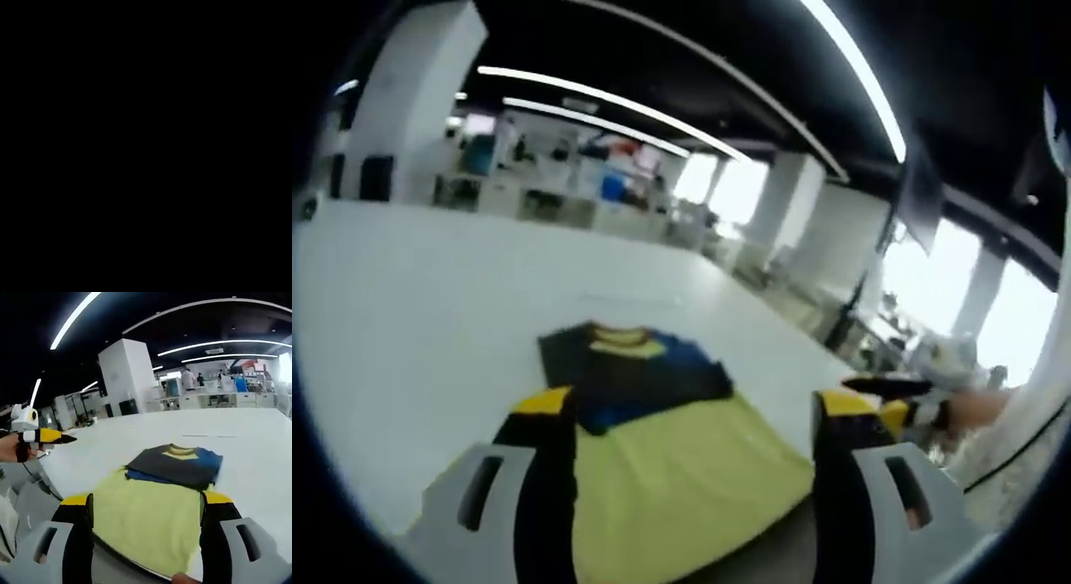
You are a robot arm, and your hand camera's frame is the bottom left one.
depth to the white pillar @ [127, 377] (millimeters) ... 2950
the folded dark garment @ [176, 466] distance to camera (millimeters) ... 412
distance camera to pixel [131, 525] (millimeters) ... 241
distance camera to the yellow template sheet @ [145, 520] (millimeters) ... 249
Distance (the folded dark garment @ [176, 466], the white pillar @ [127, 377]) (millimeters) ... 3053
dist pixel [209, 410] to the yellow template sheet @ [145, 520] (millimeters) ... 992
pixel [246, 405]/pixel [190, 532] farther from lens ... pixel [246, 405]
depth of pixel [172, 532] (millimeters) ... 205
